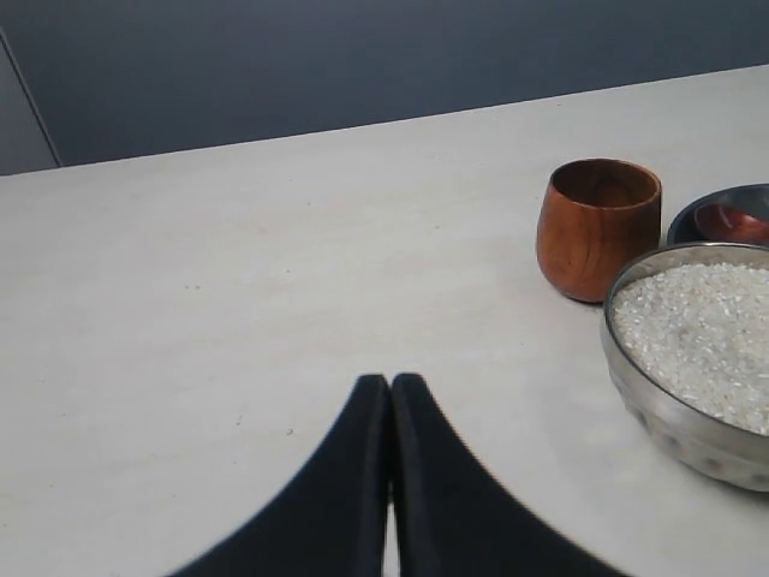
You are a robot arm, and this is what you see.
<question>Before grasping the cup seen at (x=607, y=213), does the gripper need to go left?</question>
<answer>no</answer>
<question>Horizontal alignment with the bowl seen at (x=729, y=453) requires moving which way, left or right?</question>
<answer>right</answer>
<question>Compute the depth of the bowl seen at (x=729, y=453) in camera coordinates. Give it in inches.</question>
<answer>9.5 inches</answer>
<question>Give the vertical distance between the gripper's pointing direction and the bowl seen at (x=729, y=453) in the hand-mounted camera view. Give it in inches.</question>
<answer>down: 3.3 inches</answer>
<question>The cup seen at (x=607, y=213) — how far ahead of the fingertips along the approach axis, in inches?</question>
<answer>9.2 inches</answer>
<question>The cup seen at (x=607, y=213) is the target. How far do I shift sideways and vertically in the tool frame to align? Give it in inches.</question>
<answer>right: 5.1 inches; down: 0.9 inches</answer>
